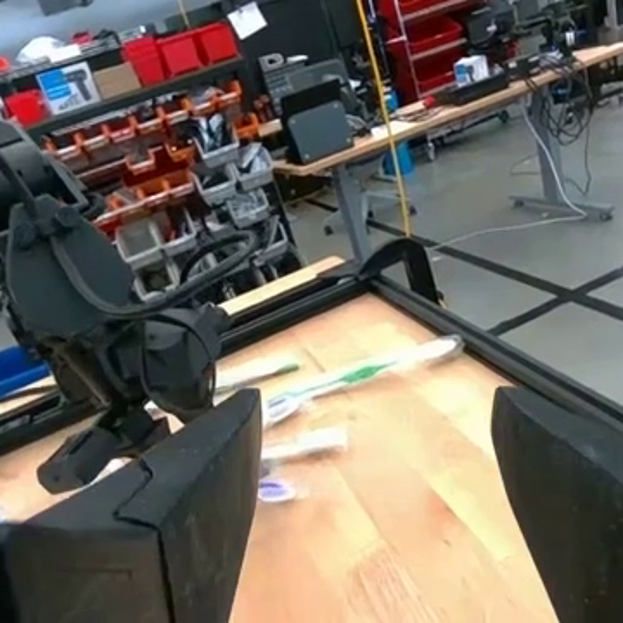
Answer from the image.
[request] What is the separation between the fingertips and the toothbrushes at <336, 381>?
[reply] 41.8cm
